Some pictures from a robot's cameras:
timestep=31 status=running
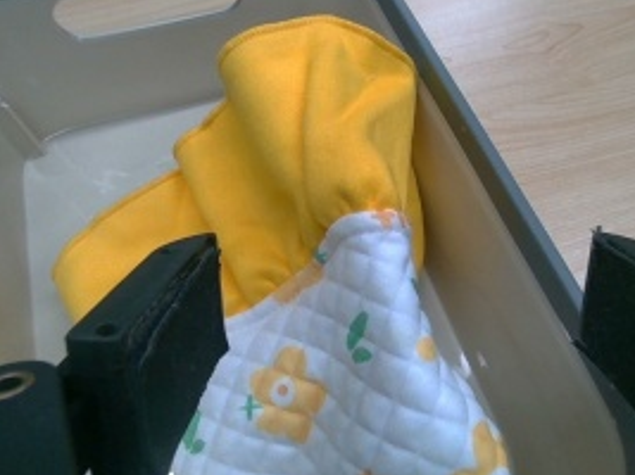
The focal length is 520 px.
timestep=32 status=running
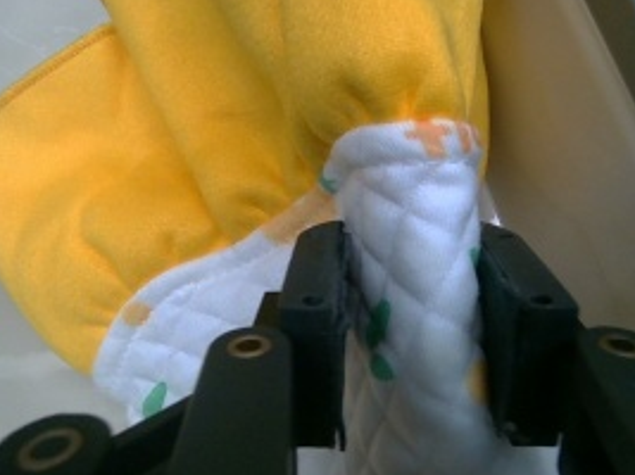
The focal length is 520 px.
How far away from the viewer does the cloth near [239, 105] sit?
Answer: about 0.123 meters
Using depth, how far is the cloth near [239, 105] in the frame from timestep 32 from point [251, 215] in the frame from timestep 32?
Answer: about 0.030 meters
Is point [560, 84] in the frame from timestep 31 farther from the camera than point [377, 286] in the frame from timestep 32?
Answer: yes
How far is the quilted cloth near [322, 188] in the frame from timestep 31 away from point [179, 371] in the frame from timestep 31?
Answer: about 0.084 meters
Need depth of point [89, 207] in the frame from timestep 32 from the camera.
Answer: about 0.137 meters
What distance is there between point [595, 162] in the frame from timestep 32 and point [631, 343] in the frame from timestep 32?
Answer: about 0.052 meters
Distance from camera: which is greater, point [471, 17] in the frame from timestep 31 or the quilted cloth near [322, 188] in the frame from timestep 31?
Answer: point [471, 17] in the frame from timestep 31
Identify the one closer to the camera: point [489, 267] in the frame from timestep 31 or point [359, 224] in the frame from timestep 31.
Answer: point [359, 224] in the frame from timestep 31
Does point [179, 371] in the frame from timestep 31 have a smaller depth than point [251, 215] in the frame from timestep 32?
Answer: yes
